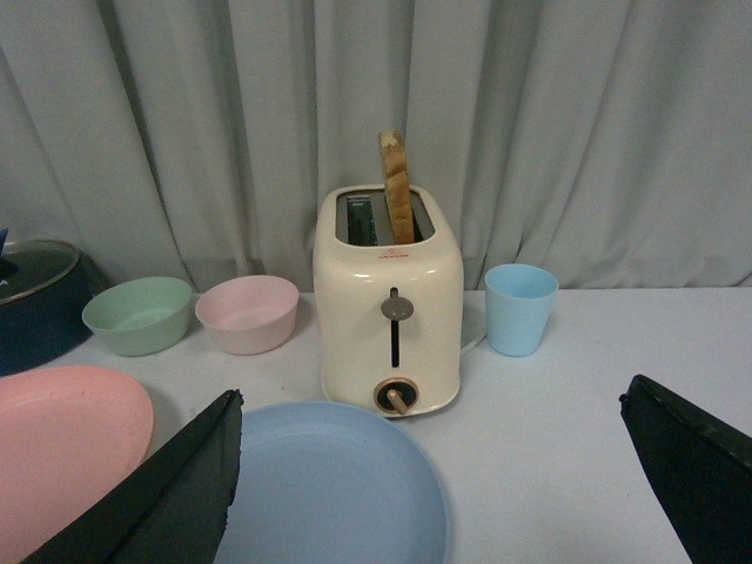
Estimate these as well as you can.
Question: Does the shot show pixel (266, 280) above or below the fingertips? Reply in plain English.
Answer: In the shot, pixel (266, 280) is above the fingertips.

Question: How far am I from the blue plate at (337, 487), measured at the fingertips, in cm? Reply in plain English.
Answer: From the fingertips, the distance to the blue plate at (337, 487) comes to 30.9 centimetres.

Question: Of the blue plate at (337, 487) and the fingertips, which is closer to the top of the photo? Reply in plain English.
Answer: The fingertips are closer to the top edge than the blue plate at (337, 487).

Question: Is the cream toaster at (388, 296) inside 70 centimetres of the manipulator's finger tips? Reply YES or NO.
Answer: YES.

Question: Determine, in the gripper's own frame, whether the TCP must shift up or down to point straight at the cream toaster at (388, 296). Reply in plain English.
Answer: For pointing at the cream toaster at (388, 296), the required vertical shift in the gripper's own frame is down.

